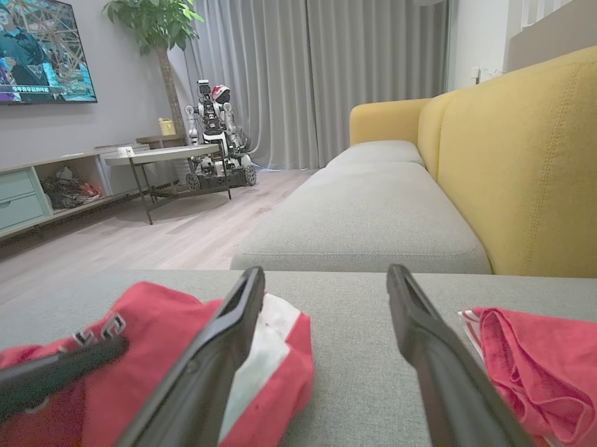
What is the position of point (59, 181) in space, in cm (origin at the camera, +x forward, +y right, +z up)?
(237.7, -175.4, 30.5)

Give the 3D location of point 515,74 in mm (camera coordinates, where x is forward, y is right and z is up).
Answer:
(675, 488, 338)

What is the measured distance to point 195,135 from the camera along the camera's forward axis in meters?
2.994

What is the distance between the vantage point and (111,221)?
2.407 metres

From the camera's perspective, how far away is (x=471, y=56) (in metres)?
2.142

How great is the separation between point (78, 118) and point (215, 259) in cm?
204.9

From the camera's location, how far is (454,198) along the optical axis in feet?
3.239

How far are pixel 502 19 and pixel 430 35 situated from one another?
1.915m

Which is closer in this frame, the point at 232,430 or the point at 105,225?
the point at 232,430

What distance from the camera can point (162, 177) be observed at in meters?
3.439

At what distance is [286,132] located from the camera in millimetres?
3908

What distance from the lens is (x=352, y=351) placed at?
0.279m

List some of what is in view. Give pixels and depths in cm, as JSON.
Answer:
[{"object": "garment", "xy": [158, 347], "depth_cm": 17.6}, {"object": "yellow backrest", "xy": [576, 155], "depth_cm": 42.1}]

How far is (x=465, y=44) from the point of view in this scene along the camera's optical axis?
2313mm

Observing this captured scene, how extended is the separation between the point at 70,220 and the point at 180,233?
49.41 inches

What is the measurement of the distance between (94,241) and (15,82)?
1.222 meters

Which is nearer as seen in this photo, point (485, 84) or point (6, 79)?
point (485, 84)

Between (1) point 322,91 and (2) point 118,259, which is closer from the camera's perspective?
(2) point 118,259
